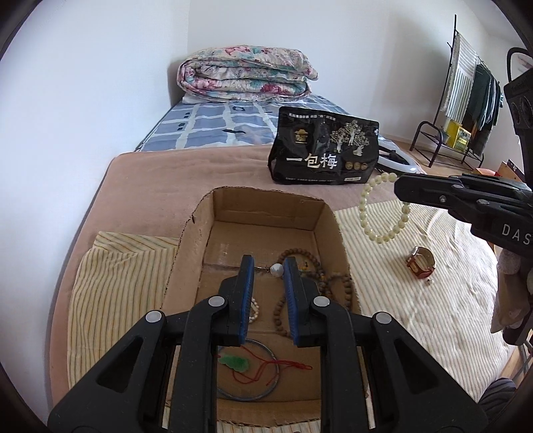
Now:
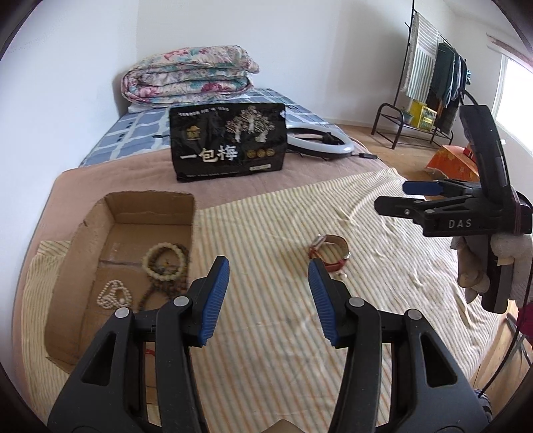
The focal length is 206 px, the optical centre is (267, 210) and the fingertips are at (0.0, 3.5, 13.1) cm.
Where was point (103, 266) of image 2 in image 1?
[211, 271]
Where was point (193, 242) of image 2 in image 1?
[344, 248]
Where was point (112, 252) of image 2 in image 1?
[221, 255]
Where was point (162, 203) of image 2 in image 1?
[284, 205]
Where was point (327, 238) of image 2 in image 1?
[419, 249]
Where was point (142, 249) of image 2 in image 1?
[259, 253]
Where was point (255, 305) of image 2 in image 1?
[378, 306]
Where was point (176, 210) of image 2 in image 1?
[298, 213]
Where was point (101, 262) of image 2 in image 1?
[207, 266]
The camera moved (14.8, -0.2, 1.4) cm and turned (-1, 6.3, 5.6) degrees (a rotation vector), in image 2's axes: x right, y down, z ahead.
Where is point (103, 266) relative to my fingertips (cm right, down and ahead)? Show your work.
In image 1: (211, 271)
Lens distortion: too large to triangulate
Estimated depth ≈ 21.8 cm
Right of the camera ≈ -23.6 cm
Down from the camera ≈ 8.2 cm
Offset = (right, down, depth) - fingertips = (-23.6, 8.2, 21.8) - (0.0, 3.5, 13.1) = (-23.6, 4.7, 8.7) cm
Is that point where the fingertips would close? no
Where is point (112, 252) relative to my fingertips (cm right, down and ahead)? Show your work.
In image 1: (221, 255)
Lens distortion: too large to triangulate
Estimated depth ≈ 23.7 cm
Right of the camera ≈ -23.0 cm
Down from the camera ≈ 6.3 cm
Offset = (right, down, depth) - fingertips = (-23.0, 6.3, 23.7) - (0.0, 3.5, 13.1) = (-23.0, 2.8, 10.6) cm
Is that point where the fingertips would close? no
